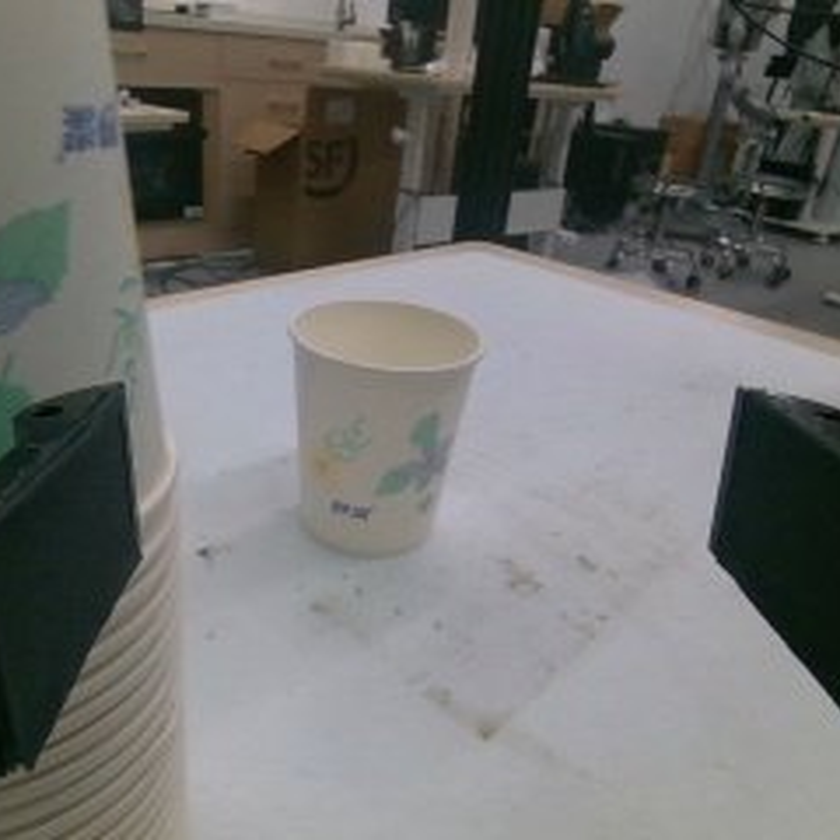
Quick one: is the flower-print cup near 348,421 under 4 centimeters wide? No
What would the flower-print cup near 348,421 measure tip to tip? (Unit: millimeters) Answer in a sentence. The longest measurement of the flower-print cup near 348,421 is around 99 millimeters.
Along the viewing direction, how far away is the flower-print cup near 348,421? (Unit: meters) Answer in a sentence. In this image, the depth of the flower-print cup near 348,421 is roughly 0.255 meters.
